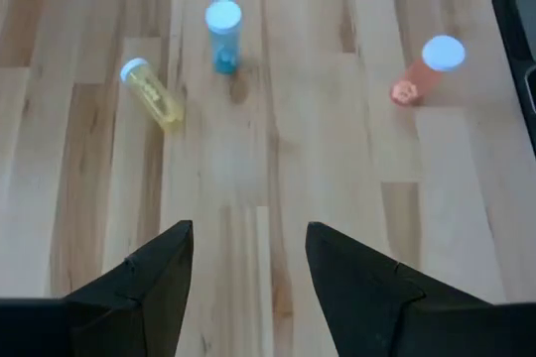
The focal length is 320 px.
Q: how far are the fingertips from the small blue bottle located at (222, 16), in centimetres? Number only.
19.2
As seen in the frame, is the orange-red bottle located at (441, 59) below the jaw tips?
no
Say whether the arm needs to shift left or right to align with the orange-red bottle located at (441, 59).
right
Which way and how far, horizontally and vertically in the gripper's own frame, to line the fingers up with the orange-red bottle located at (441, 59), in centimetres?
right by 14.2; up by 5.9
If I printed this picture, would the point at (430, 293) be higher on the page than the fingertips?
no
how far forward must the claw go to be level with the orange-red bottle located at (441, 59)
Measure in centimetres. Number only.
14.6
